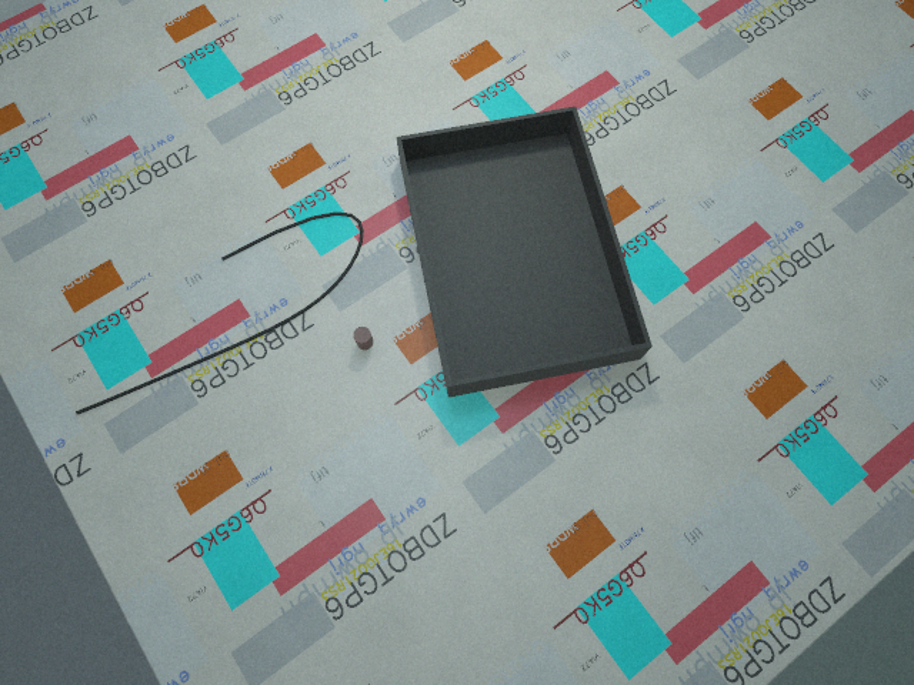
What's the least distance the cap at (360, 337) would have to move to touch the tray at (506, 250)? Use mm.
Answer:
approximately 68 millimeters
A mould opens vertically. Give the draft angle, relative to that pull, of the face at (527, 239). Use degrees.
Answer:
approximately 90°
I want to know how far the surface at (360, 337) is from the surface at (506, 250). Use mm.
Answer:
approximately 197 millimeters
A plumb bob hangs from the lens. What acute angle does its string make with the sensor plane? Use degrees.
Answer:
approximately 71°
